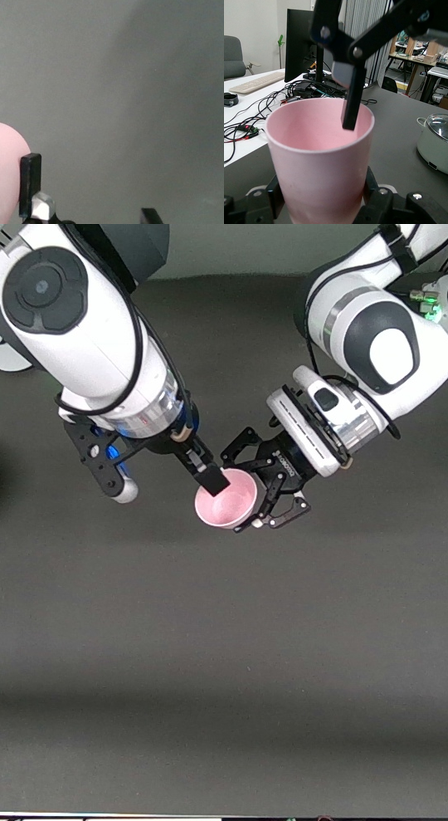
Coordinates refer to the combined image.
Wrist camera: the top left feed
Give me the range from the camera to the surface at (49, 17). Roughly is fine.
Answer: approximately 47 centimetres
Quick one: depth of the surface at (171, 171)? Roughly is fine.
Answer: approximately 59 centimetres
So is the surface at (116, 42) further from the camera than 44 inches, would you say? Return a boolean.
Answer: false
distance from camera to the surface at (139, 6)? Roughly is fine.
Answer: approximately 48 centimetres
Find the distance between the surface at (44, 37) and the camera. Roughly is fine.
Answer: approximately 48 centimetres
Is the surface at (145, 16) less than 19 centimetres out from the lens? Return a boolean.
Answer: false
